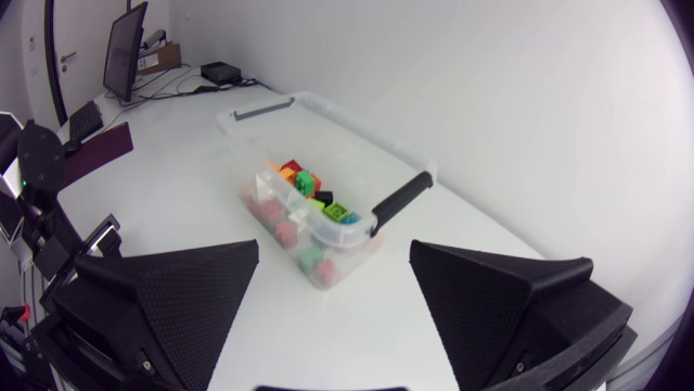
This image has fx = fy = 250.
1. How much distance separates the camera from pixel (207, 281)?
2.7 in.
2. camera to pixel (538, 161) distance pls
15.3 in.
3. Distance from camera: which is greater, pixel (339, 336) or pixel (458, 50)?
Pixel (458, 50).
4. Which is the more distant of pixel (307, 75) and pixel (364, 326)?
Pixel (307, 75).
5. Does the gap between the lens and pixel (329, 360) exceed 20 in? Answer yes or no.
No.
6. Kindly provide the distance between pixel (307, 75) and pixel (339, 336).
29.3 in.
